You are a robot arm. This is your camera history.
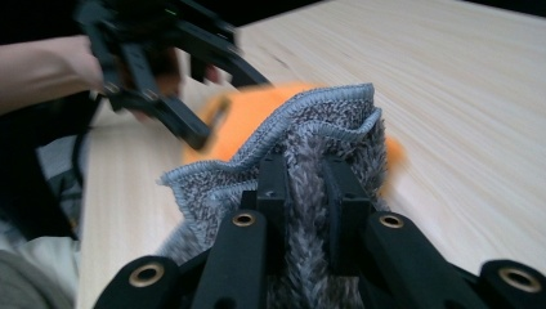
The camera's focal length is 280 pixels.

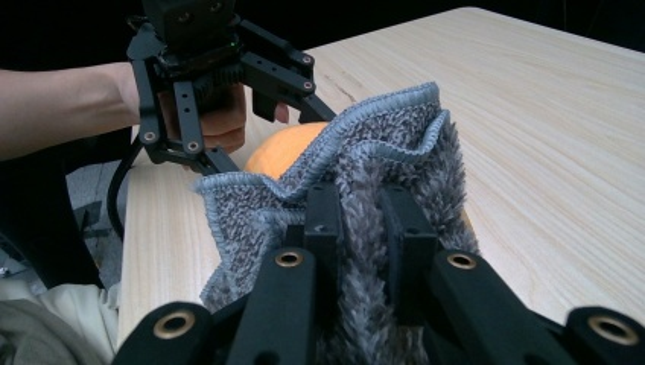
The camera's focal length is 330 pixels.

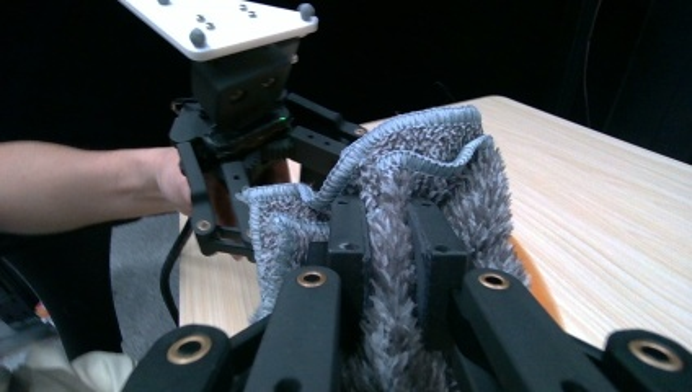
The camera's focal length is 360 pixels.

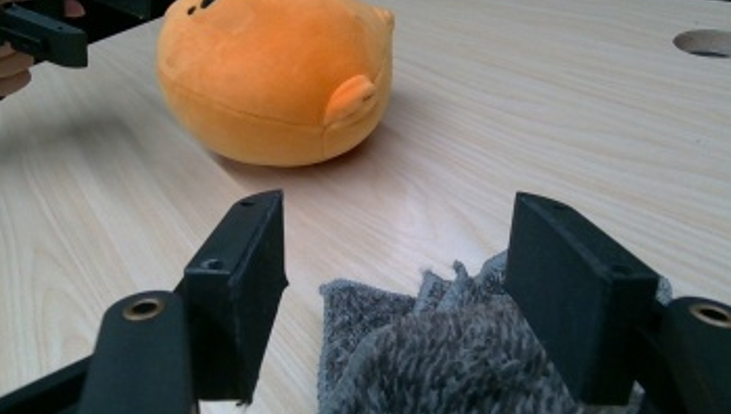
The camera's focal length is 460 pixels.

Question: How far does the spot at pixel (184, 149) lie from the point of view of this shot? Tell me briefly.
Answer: Roughly 32.8 cm from the viewpoint.

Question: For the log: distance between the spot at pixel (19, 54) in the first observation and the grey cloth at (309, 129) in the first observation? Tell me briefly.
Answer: Approximately 29.3 cm.

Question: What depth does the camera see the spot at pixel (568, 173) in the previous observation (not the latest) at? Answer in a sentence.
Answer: The spot at pixel (568, 173) in the previous observation (not the latest) sits about 44.2 cm away.

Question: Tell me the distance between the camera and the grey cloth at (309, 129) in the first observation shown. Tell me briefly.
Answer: 9.6 cm.

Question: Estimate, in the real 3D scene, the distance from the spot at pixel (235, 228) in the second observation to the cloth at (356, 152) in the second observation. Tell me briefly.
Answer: Roughly 4.1 cm.

